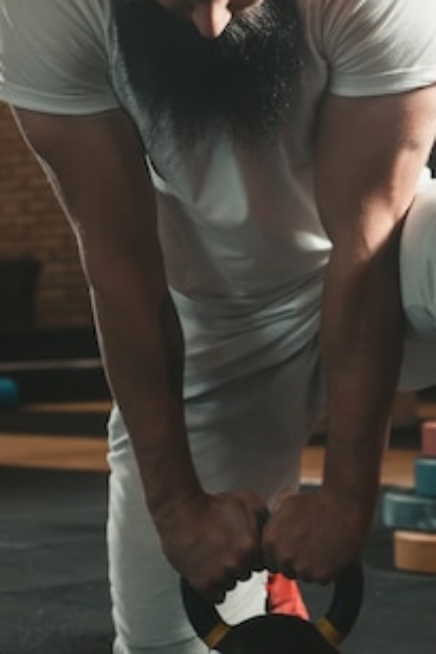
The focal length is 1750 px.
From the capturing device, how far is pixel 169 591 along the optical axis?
203cm

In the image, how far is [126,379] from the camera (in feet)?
6.06

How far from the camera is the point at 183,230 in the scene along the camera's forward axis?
6.47 ft

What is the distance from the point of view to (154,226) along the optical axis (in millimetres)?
1832

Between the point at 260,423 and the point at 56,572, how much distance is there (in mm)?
1235

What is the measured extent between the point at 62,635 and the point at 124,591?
54 cm

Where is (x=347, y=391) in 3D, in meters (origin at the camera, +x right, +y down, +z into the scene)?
(0.13, 0.06, 1.75)

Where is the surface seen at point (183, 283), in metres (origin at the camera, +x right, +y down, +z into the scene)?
(-0.04, -0.05, 2.03)

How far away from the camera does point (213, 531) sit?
5.68 ft

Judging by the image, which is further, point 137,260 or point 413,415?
point 413,415

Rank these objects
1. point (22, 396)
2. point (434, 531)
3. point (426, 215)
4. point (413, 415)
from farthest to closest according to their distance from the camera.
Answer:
1. point (22, 396)
2. point (413, 415)
3. point (434, 531)
4. point (426, 215)

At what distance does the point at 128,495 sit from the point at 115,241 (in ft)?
1.22

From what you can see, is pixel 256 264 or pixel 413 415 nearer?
pixel 256 264

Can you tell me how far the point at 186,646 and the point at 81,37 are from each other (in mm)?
699

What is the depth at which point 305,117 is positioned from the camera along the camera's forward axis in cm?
181

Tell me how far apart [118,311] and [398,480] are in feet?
9.33

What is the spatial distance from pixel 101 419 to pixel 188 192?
5.31m

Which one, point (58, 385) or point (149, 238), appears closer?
point (149, 238)

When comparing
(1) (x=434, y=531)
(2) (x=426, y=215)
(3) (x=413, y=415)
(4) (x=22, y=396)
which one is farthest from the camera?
(4) (x=22, y=396)

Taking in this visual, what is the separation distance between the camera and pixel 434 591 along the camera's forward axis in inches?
115

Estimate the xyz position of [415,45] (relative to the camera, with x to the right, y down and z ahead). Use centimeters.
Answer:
(19, -28, 170)

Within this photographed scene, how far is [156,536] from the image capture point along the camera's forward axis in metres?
2.03

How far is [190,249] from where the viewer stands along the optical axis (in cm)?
199
